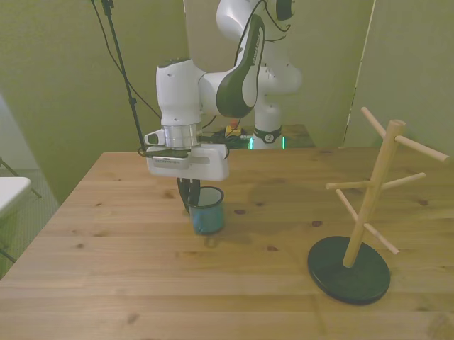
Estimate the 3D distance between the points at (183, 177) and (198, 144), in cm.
9.1
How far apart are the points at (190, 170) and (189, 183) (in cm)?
3.7
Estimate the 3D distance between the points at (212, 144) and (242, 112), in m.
0.093
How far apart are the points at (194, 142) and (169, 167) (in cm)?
9.6
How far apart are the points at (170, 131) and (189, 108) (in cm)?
6.1
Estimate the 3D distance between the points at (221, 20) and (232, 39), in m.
0.051
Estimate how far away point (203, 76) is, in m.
0.621
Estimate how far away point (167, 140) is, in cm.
59.8
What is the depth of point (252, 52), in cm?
60.5
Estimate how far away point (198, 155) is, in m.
0.610
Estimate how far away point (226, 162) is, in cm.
61.6
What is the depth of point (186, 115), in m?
0.577
